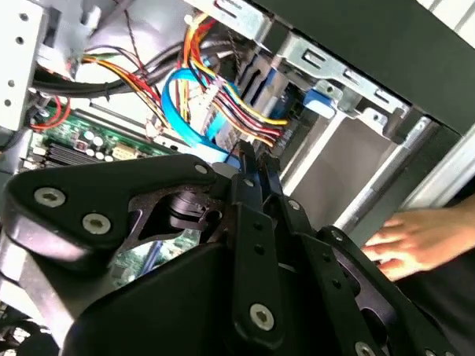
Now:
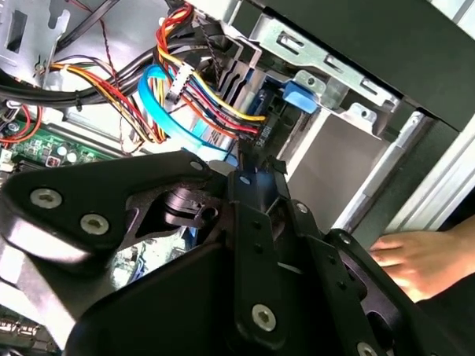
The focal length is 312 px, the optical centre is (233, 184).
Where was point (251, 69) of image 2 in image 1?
[272, 69]
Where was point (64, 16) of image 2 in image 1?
[95, 13]
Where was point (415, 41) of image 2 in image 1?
[427, 56]
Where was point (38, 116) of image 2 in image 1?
[68, 103]
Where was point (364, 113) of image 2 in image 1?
[376, 117]
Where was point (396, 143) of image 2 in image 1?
[404, 144]
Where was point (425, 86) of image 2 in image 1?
[433, 96]
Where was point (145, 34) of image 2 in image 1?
[168, 25]
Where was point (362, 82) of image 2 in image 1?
[376, 92]
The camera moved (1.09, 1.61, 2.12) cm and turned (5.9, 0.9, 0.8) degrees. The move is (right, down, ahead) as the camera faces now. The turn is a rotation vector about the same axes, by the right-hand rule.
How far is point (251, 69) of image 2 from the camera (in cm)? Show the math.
Same point in image 1: (272, 69)
Lens distortion: small
Without the rotation = (272, 69) rotated by (-5.9, -0.9, -0.8) degrees = (265, 104)
Shift in y = 104 - 69 = 35 px
Pixels from centre = 104 - 184 = -80 px
Depth = (focal length · move down - pixels from centre · move ahead) / shift = (312 · 1.61 - (-80) · 2.12) / 35 = (502.32 - (-169.6)) / 35 = 671.92 / 35 = 19.2 cm
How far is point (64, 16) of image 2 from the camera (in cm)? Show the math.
Same point in image 1: (95, 13)
Lens distortion: small
Without the rotation = (95, 13) rotated by (-5.9, -0.9, -0.8) degrees = (94, 54)
Shift in y = 54 - 16 = 38 px
Pixels from centre = 54 - 184 = -130 px
Depth = (focal length · move down - pixels from centre · move ahead) / shift = (312 · 1.61 - (-130) · 2.12) / 38 = (502.32 - (-275.6)) / 38 = 777.92 / 38 = 20.5 cm
